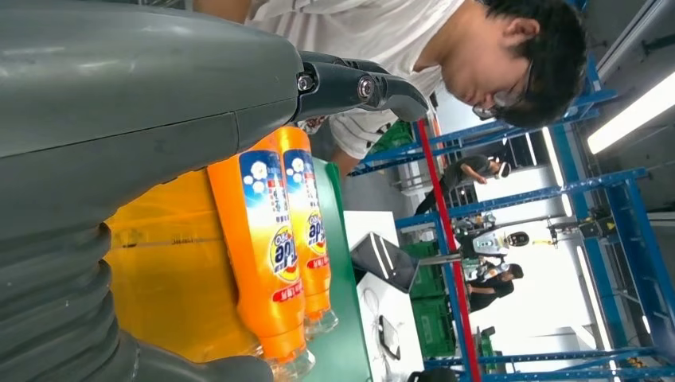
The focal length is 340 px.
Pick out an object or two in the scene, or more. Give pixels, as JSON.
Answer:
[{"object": "paired bottles", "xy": [271, 263]}]

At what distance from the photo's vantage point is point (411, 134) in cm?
274.6
